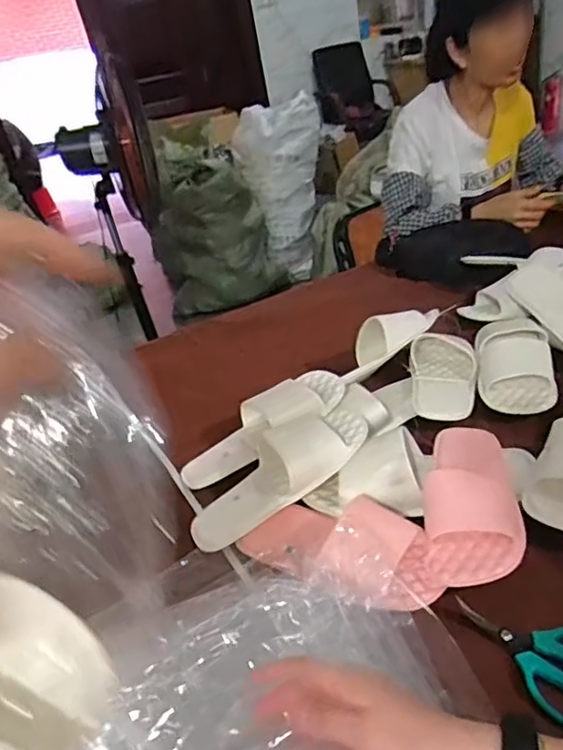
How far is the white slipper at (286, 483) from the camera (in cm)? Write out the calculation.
Opposite edges: (190, 533), (362, 419)
True size across the line of sight ≈ 23.4 cm
Apparent size = √((362 - 190)² + (533 - 419)²) = 206 px
Focal length ≈ 580 px
Distance from the camera = focal length × true size / apparent size = 580 × 23.4 / 206 = 65.9 cm
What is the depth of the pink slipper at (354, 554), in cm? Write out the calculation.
Opposite edges: (254, 528), (440, 596)
True size across the line of sight ≈ 19.9 cm
Apparent size = √((440 - 254)² + (596 - 528)²) = 198 px
Distance from the camera = focal length × true size / apparent size = 580 × 19.9 / 198 = 58.3 cm
